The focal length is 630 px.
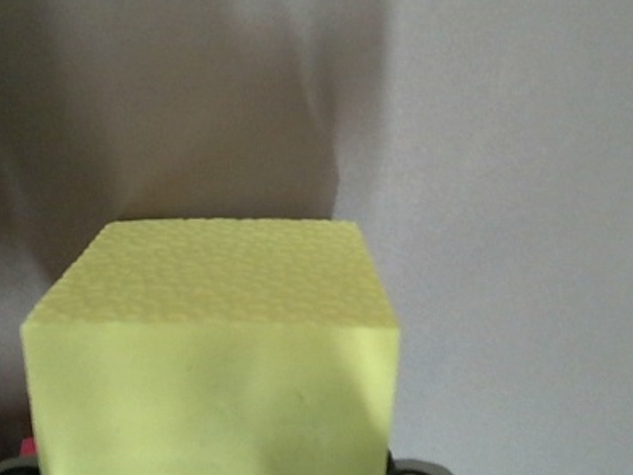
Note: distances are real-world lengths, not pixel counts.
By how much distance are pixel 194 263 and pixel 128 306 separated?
2.4 cm

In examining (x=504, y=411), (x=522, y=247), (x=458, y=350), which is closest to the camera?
(x=522, y=247)

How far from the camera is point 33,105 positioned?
0.131 metres

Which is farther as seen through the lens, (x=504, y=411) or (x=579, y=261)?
(x=504, y=411)

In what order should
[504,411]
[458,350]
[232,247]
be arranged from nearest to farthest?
[232,247] < [458,350] < [504,411]

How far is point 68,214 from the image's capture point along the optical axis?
14.8 centimetres

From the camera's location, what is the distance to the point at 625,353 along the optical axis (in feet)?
0.754

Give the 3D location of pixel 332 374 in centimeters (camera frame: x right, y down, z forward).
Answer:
(0.2, 2.3, 10.5)

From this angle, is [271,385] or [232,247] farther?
[232,247]

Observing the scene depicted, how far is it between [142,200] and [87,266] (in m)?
0.034

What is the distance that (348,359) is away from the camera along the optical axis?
104 mm

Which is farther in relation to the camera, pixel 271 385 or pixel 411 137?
pixel 411 137

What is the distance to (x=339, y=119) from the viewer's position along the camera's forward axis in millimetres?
150

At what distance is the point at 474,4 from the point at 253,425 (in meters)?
0.102

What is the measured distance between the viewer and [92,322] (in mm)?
96

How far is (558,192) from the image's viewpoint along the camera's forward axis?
0.586ft

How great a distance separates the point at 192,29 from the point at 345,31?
0.034 metres

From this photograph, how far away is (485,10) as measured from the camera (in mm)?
142

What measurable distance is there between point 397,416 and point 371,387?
123 millimetres

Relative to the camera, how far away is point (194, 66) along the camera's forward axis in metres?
0.134

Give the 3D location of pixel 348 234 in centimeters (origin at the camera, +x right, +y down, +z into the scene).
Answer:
(0.7, -0.1, 14.9)

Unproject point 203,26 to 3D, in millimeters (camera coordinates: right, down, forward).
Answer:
(-24, -45, 130)

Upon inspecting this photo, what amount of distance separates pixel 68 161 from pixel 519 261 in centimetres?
13.1
